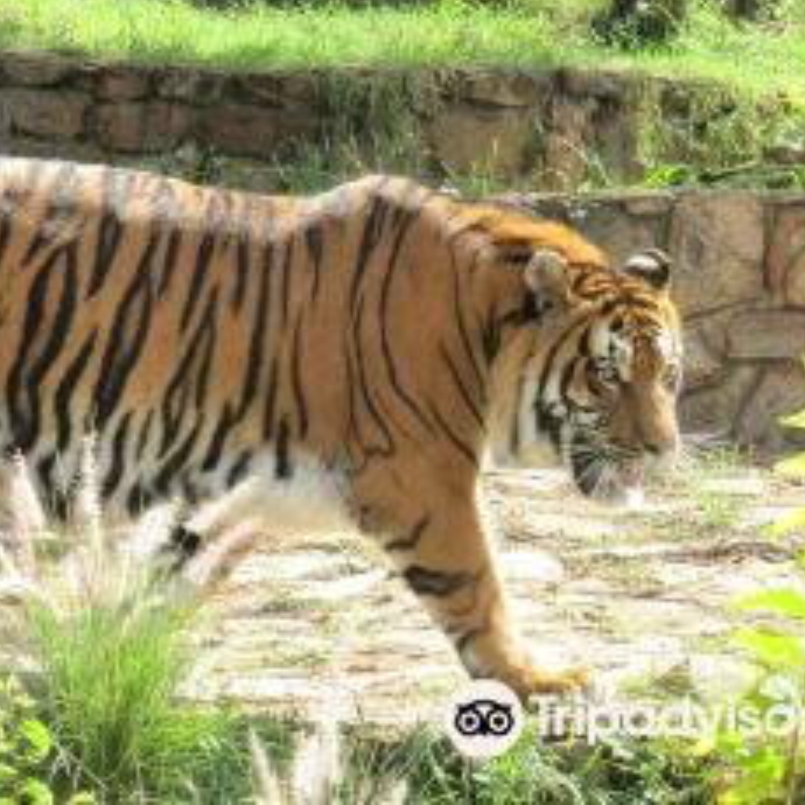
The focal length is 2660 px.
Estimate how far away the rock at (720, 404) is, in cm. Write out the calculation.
Edge pixels: (686, 389), (755, 389)
Actual span ~ 27.3 cm
Span in pixels = 755 - 686 = 69 px
Distance = focal length * actual span / span in pixels = 2660 * 27.3 / 69 = 1052.4 cm
